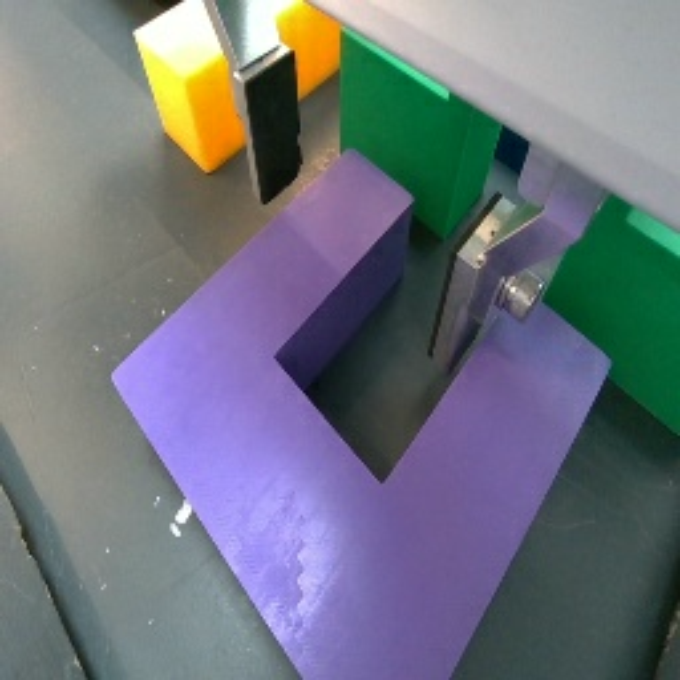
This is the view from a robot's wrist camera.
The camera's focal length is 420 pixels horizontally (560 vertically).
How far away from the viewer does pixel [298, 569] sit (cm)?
around 9.4 centimetres
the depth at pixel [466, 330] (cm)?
around 12.9 centimetres
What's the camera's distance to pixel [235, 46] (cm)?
around 12.5 centimetres
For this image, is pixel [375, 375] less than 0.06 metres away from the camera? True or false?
false
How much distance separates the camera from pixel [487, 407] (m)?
around 0.110 metres
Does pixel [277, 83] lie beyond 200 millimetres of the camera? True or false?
false
